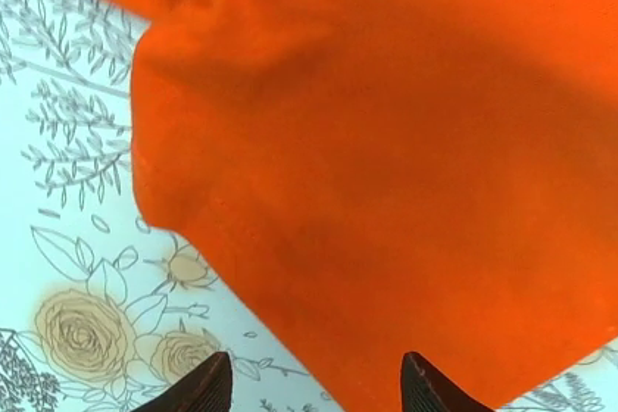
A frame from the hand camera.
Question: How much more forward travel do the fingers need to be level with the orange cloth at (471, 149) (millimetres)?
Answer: 54

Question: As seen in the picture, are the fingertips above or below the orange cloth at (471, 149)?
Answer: below

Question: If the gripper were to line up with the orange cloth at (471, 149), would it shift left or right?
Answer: right

